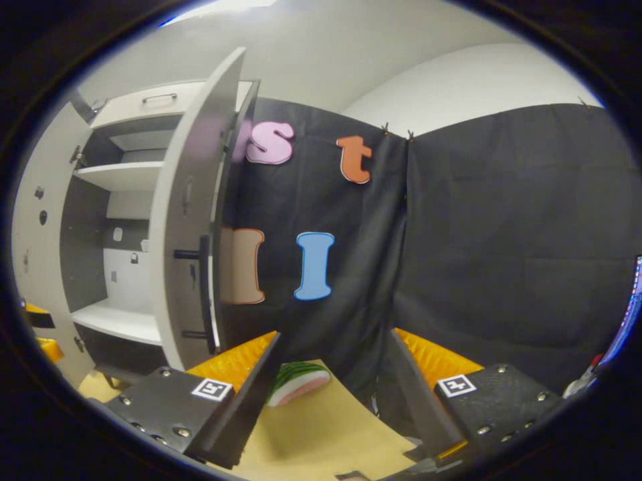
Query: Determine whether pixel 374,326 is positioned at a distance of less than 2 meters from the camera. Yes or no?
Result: yes
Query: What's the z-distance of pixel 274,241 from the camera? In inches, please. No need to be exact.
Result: 32 inches from the camera.
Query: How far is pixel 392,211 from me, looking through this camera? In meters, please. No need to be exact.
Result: The camera is 0.99 meters from pixel 392,211.
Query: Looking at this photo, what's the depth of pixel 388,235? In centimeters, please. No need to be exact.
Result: 100 centimeters, roughly.
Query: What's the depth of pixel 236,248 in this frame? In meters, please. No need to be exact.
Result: 0.75 meters from the camera.
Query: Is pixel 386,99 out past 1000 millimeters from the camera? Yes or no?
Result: yes
